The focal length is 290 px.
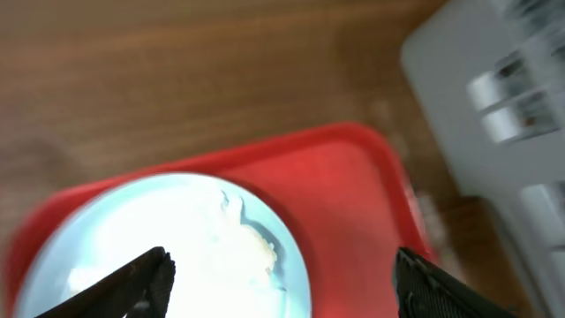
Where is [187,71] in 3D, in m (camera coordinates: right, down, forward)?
(-0.084, -0.079, 0.252)

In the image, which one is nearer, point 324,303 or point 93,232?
point 93,232

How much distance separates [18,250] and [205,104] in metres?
0.166

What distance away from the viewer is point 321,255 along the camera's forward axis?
23.5cm

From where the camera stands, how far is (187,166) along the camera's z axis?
0.725 ft

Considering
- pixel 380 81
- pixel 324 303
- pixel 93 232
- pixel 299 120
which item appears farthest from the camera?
pixel 380 81

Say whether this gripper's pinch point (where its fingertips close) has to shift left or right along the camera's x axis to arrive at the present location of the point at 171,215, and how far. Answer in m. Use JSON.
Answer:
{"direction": "left", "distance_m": 0.083}

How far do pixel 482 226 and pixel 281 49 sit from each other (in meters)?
0.256

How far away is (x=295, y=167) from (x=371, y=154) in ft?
0.233

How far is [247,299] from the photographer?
0.693 ft

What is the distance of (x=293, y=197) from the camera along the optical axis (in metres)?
0.241

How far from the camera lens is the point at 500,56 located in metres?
0.208

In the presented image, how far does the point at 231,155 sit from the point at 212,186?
0.098 ft

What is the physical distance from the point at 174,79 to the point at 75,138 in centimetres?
9.0

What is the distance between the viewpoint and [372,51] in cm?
29.2

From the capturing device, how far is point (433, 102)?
0.273 metres

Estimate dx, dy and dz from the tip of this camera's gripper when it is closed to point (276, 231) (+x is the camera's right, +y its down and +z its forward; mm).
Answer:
(-4, 20, 122)

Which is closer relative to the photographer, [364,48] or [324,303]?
[324,303]

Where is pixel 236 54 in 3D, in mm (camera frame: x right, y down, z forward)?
(-43, -98, 264)

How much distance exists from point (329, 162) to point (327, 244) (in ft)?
0.230

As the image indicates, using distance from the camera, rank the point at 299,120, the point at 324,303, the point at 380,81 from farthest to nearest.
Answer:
the point at 380,81, the point at 299,120, the point at 324,303

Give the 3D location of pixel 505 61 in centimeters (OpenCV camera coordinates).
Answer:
(16.2, -7.2, 20.6)

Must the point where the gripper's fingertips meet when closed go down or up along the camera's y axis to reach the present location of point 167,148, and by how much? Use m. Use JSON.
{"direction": "up", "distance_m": 0.043}

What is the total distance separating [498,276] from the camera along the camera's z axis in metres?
0.261

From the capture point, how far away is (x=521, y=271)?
25.9cm

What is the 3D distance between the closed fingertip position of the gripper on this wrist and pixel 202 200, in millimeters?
136

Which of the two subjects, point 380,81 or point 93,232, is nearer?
point 93,232
